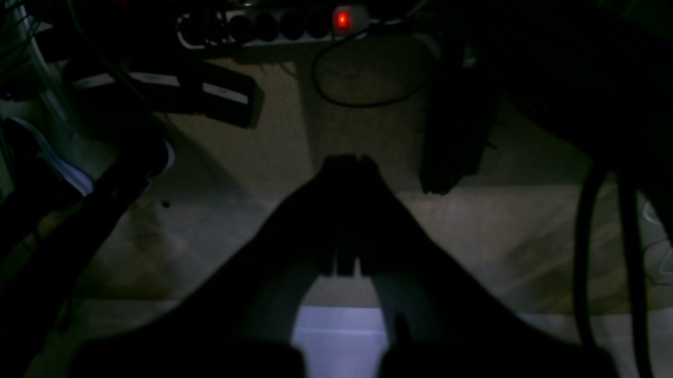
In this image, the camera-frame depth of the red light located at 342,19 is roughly 0.43 metres.
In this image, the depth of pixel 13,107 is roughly 0.67 metres.
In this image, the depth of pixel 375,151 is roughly 0.72 metres.
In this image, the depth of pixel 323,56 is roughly 0.58 metres.
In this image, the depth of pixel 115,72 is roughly 0.55 metres.
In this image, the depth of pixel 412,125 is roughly 0.66 metres.
